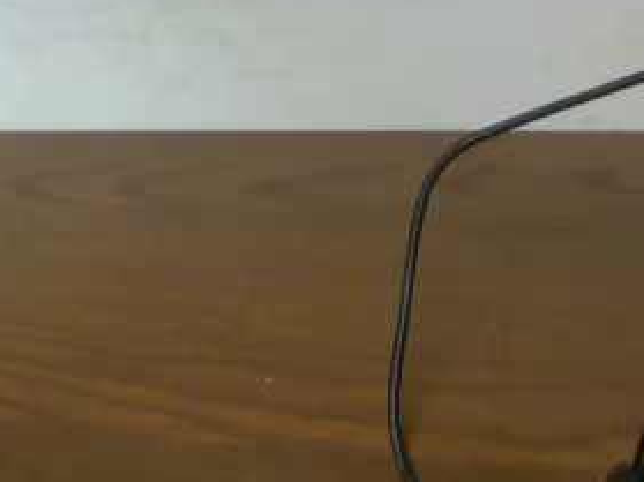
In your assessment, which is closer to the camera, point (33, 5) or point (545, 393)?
point (545, 393)

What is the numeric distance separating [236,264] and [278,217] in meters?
0.058

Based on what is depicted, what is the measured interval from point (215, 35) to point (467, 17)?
0.194 metres

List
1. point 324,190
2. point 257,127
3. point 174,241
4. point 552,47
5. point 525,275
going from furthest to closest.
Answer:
point 257,127, point 552,47, point 324,190, point 174,241, point 525,275

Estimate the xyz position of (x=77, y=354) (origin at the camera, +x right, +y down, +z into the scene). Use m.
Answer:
(-0.129, 0.060, 0.383)

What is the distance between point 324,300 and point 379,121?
251 mm

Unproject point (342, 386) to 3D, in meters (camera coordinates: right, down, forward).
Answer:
(0.009, 0.068, 0.358)

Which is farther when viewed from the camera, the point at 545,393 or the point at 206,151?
the point at 206,151

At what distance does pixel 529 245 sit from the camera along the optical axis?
0.456 meters

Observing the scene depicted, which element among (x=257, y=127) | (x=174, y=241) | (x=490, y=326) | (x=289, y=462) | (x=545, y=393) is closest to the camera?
(x=289, y=462)

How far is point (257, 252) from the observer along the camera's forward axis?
0.459 m

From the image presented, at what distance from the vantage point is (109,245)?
18.70 inches

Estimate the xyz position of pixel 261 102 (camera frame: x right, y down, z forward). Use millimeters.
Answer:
(-52, -116, 624)

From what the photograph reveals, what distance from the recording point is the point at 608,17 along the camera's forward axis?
1.851ft

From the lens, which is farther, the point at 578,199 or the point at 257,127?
the point at 257,127

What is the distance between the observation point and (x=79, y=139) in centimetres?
63.2

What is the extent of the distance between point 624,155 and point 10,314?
42.6 centimetres

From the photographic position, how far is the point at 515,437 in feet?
1.074

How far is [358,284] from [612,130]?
27.8 centimetres

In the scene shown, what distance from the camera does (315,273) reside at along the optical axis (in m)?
0.439

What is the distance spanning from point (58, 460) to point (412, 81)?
405 millimetres

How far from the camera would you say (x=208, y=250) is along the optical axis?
46.4cm

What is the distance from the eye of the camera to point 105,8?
59.1 centimetres
